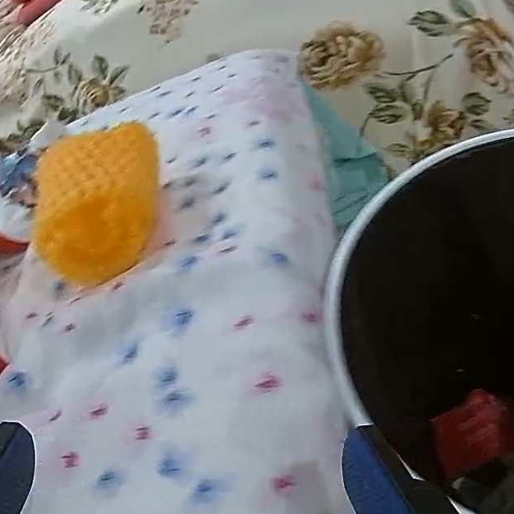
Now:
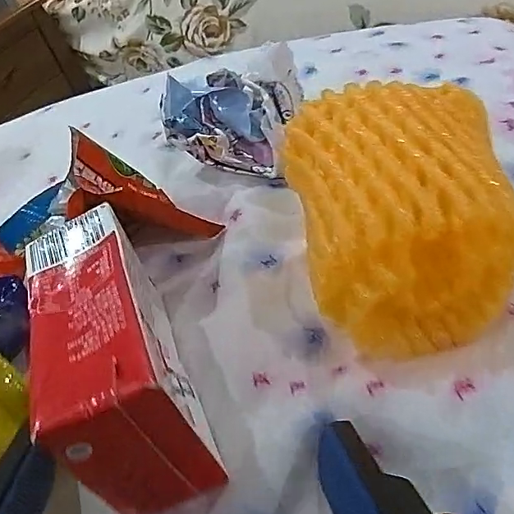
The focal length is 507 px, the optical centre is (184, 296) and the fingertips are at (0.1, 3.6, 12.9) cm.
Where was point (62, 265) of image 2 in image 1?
out of view
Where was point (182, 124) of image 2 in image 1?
[5, 185]
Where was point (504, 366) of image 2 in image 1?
[142, 270]
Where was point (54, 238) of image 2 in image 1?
out of view
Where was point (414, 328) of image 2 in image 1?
[98, 265]
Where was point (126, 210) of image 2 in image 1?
out of view
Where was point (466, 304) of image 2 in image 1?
[120, 243]
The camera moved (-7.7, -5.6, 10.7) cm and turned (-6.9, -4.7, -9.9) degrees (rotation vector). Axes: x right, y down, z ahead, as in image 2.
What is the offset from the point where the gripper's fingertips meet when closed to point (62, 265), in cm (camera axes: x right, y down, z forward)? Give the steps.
Same point in image 1: out of view, so can't triangulate
Depth: about 14.4 cm
Right of the camera = (x - centre x) * depth / focal length = (62 - 184) * 14.4 / 507 = -3.5 cm
Down from the camera = (y - centre y) * depth / focal length = (265 - 296) * 14.4 / 507 = -0.9 cm
From the fingertips = (right, down, depth) - fingertips = (-3.5, -0.9, 14.4) - (0.1, 3.6, 12.9) = (-3.6, -4.5, 1.5) cm
Between the fingers? no
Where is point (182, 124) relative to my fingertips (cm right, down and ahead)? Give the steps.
Same point in image 1: (5, 185)
Lens distortion: too large to triangulate
Depth: about 21.2 cm
Right of the camera: about -0.1 cm
Down from the camera: about -7.5 cm
From the fingertips = (right, down, depth) - fingertips = (-0.1, -7.5, 21.2) - (0.1, 3.6, 12.9) = (-0.2, -11.1, 8.3) cm
Between the fingers? no
